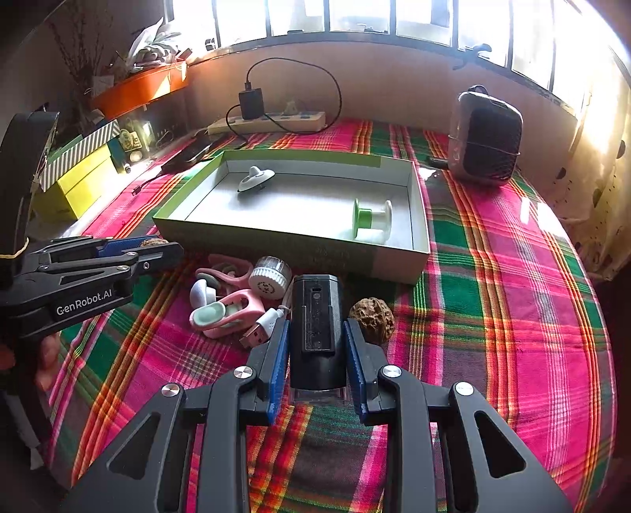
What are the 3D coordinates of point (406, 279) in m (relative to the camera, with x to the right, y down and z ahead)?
(0.069, 0.011, 0.170)

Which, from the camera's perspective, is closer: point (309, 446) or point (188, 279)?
point (309, 446)

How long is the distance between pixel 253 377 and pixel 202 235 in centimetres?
15.1

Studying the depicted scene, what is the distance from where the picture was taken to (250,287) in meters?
0.17

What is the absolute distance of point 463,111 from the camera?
220mm

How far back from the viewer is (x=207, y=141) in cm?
39.9

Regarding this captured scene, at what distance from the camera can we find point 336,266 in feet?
0.58

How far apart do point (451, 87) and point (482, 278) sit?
457 millimetres

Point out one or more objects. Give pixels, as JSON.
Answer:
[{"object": "USB cable", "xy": [268, 321]}]

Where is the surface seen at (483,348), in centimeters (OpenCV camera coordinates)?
(12.1, 6.0, 13.5)

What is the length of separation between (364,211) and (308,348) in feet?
0.41

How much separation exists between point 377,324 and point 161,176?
40.4cm

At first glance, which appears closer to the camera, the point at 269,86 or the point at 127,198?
the point at 127,198

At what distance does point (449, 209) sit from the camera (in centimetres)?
23.8

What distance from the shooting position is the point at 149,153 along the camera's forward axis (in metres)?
0.44

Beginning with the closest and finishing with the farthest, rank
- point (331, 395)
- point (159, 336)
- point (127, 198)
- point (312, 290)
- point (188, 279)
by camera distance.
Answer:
point (331, 395)
point (312, 290)
point (159, 336)
point (188, 279)
point (127, 198)

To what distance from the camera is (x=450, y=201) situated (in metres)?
0.25

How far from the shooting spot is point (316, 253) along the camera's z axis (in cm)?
17.1
